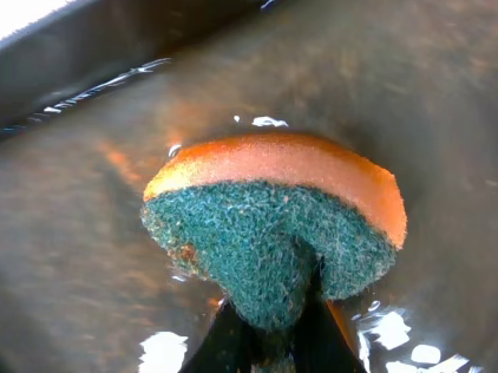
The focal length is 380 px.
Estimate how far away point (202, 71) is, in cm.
9.4
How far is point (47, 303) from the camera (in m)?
0.113
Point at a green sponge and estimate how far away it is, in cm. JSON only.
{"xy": [248, 233], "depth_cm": 7.9}
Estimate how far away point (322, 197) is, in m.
0.080
